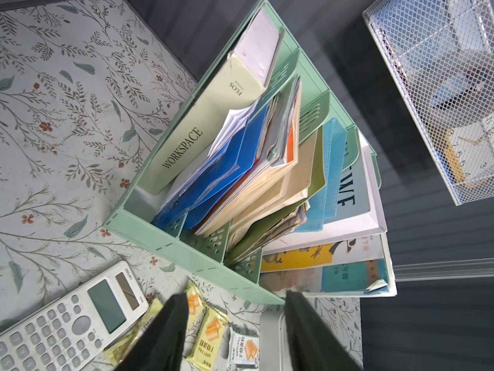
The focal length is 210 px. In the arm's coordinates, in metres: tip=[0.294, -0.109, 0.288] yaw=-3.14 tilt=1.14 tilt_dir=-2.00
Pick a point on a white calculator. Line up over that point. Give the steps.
White calculator: pixel (68, 331)
Where the gripper would land: (97, 306)
Error right in the picture ≈ -0.023 m
Error up in the picture ≈ -0.024 m
Picture right, in the arm's axes = (cos(yaw), sin(yaw)) = (cos(-3.14), sin(-3.14)) = (-1.000, -0.002)
Picture up, in the arm's axes = (-sin(yaw), cos(yaw)) = (0.002, -1.000)
Move = error right × picture right + error up × picture up = -0.023 × (-1.000, -0.002) + (-0.024) × (0.002, -1.000) = (0.023, 0.024) m
Goal = tip + move = (0.294, -0.109) + (0.023, 0.024) = (0.317, -0.085) m
Distance to move = √(0.023² + 0.024²) = 0.033 m
Lined up already (within 0.02 m)? 0.033 ≥ 0.02, so no
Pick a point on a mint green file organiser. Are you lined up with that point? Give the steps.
Mint green file organiser: pixel (198, 254)
Where the gripper would land: (97, 306)
Error right in the picture ≈ 0.095 m
Error up in the picture ≈ 0.062 m
Picture right, in the arm's axes = (cos(yaw), sin(yaw)) = (cos(-3.14), sin(-3.14)) = (-1.000, -0.002)
Picture up, in the arm's axes = (-sin(yaw), cos(yaw)) = (0.002, -1.000)
Move = error right × picture right + error up × picture up = 0.095 × (-1.000, -0.002) + 0.062 × (0.002, -1.000) = (-0.095, -0.062) m
Goal = tip + move = (0.294, -0.109) + (-0.095, -0.062) = (0.199, -0.171) m
Distance to move = √((-0.095)² + (-0.062)²) = 0.113 m
Lined up (within 0.02 m)? 0.113 ≥ 0.02, so no
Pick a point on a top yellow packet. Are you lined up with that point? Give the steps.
Top yellow packet: pixel (202, 357)
Where the gripper would land: (97, 306)
Error right in the picture ≈ 0.163 m
Error up in the picture ≈ -0.065 m
Picture right, in the arm's axes = (cos(yaw), sin(yaw)) = (cos(-3.14), sin(-3.14)) = (-1.000, -0.002)
Picture up, in the arm's axes = (-sin(yaw), cos(yaw)) = (0.002, -1.000)
Move = error right × picture right + error up × picture up = 0.163 × (-1.000, -0.002) + (-0.065) × (0.002, -1.000) = (-0.163, 0.065) m
Goal = tip + move = (0.294, -0.109) + (-0.163, 0.065) = (0.131, -0.044) m
Distance to move = √((-0.163)² + 0.065²) = 0.175 m
Lined up (within 0.02 m)? 0.175 ≥ 0.02, so no
